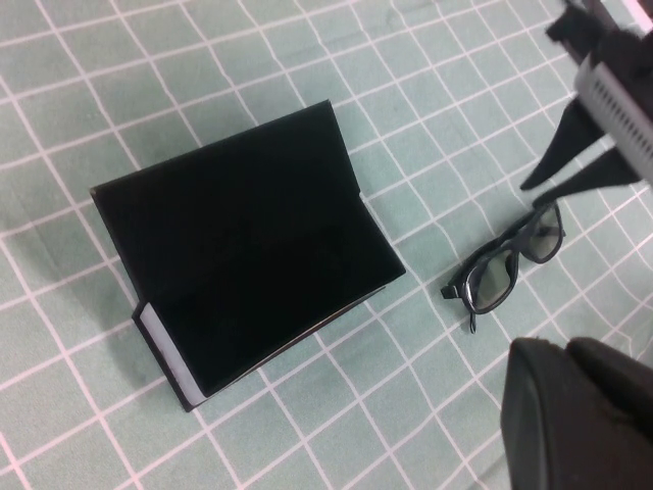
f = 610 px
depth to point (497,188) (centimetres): 52.5
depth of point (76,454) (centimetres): 34.1
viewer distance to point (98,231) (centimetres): 38.7
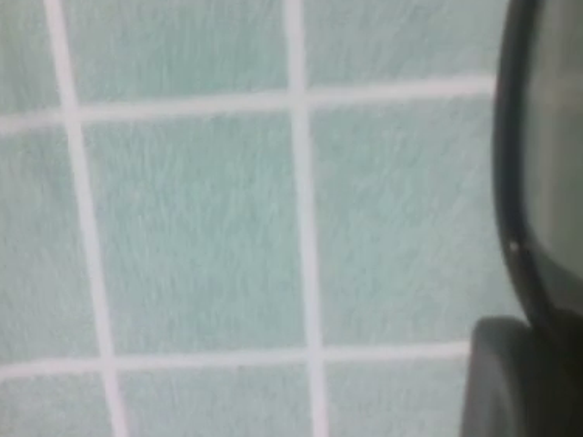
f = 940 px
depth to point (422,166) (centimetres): 17.0
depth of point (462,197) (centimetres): 17.2
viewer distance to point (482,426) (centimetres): 8.7
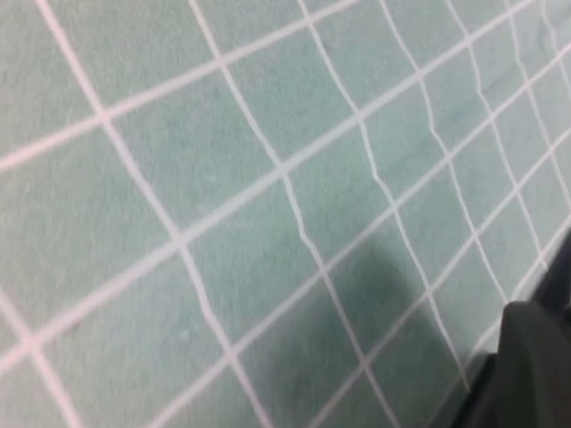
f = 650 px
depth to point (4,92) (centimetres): 13.9
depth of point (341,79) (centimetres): 20.7
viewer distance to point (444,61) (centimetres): 24.7
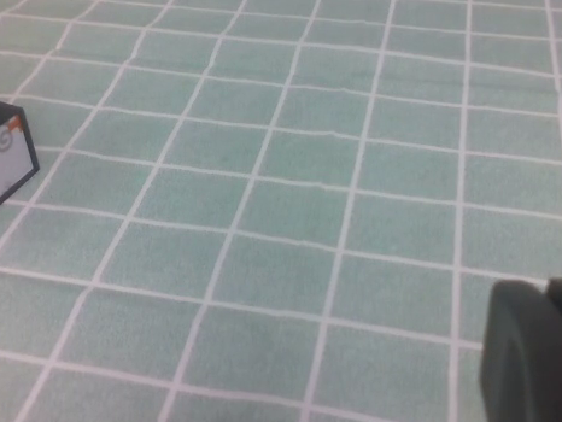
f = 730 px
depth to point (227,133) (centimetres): 39.2
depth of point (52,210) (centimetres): 34.6
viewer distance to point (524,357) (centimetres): 8.4
